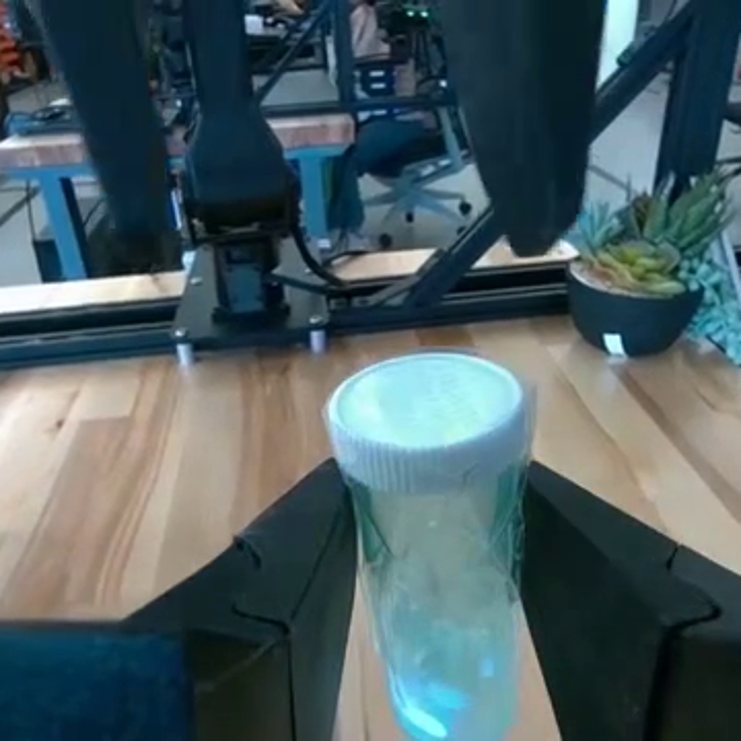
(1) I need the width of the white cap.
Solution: 0.029m.
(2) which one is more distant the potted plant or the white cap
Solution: The potted plant.
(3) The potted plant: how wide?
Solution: 0.092m.
